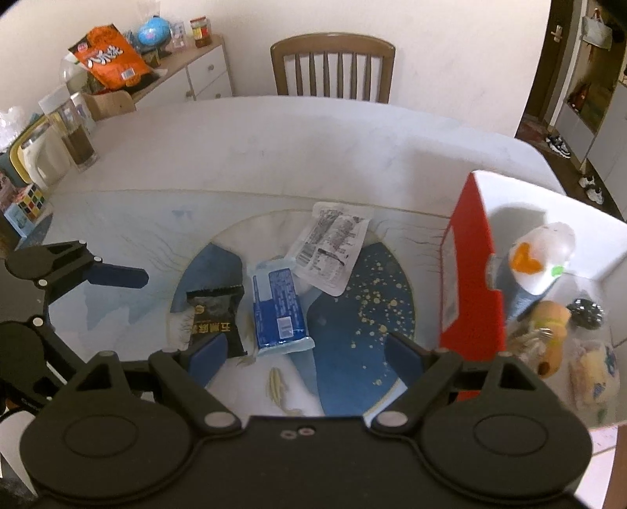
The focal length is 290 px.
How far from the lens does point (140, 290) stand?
0.900ft

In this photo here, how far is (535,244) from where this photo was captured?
6.60 inches

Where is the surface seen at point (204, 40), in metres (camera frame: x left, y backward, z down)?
(0.374, -0.732, -0.849)

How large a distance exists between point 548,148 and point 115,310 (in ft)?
8.443

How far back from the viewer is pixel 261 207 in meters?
0.324

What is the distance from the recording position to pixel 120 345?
9.58 inches

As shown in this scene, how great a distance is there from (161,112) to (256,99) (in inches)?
8.25

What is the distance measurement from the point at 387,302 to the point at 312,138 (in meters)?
0.271

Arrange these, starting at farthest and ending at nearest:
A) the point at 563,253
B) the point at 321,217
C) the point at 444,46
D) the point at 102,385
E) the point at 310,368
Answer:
the point at 444,46, the point at 321,217, the point at 310,368, the point at 563,253, the point at 102,385

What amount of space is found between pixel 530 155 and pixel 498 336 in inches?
18.20

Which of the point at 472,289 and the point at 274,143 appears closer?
the point at 472,289

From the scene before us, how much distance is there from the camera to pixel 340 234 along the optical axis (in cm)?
29.4

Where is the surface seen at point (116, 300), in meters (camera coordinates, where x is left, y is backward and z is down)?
(0.208, -0.269, 0.018)

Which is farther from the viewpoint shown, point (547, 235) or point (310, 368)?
point (310, 368)

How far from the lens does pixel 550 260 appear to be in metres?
0.152

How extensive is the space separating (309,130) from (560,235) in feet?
1.186

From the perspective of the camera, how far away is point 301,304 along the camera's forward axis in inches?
10.32

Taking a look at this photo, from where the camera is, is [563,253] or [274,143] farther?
[274,143]

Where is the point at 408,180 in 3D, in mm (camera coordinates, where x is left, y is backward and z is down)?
(-121, -346, -129)

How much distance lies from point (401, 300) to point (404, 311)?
1.1cm

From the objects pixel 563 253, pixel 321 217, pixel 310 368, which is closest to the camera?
pixel 563 253

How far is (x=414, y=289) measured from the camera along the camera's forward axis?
0.269 metres

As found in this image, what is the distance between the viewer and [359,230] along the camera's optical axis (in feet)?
0.966
